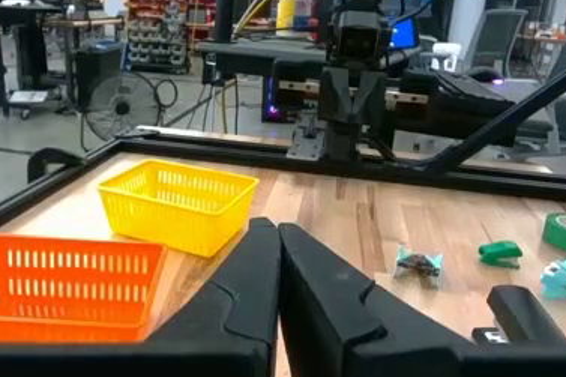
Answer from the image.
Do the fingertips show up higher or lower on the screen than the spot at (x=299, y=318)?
The fingertips are higher in the 2D image.

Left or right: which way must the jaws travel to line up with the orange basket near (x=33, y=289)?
From what I can see, left.

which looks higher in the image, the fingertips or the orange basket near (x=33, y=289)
In the image, the fingertips appear higher than the orange basket near (x=33, y=289).

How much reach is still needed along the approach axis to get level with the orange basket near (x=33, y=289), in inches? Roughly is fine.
Roughly 10 inches.

